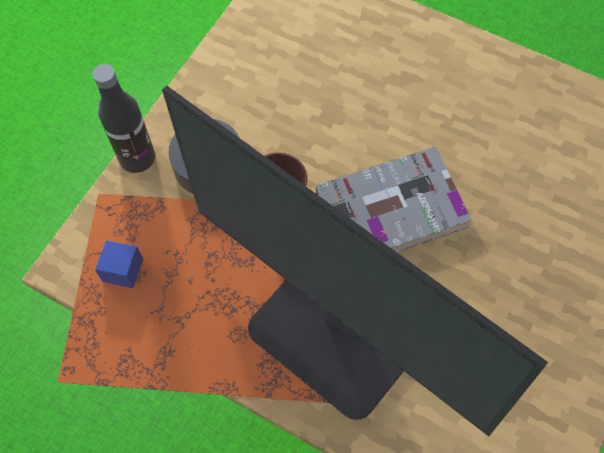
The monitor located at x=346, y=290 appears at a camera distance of 1.05 metres.
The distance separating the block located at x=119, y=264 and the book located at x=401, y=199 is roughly 0.43 metres.
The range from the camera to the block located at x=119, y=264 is 1.25 metres.
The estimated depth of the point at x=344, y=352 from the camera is 1.23 metres.
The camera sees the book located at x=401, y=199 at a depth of 1.31 metres.
